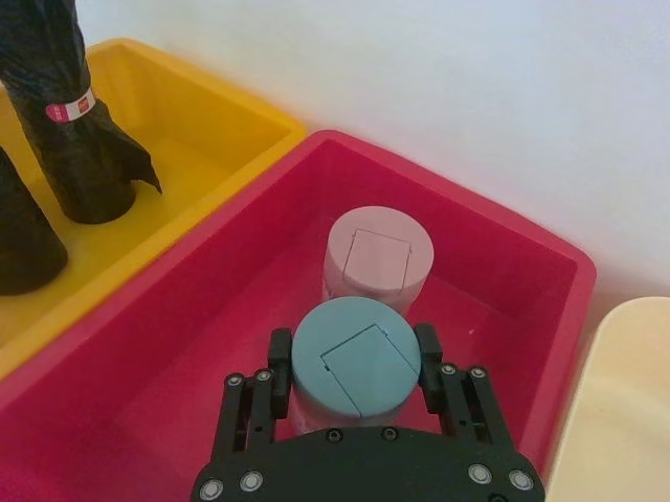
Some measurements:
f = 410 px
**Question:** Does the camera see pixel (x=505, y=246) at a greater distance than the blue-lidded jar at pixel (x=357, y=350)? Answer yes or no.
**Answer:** yes

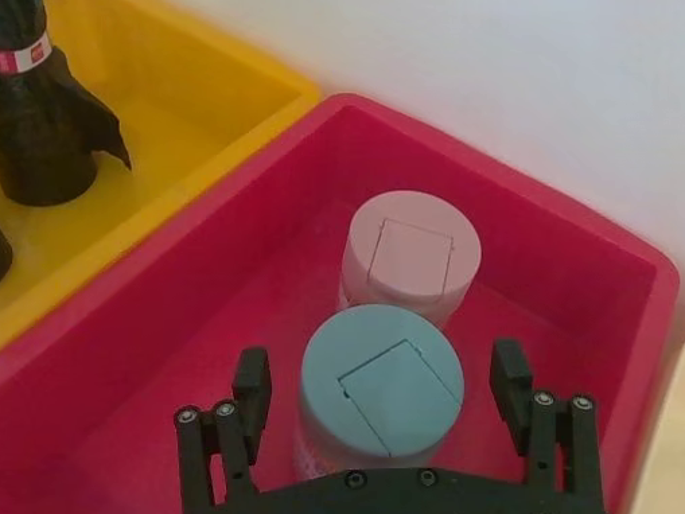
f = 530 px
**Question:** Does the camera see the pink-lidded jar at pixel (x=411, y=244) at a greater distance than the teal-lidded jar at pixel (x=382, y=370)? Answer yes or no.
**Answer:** yes

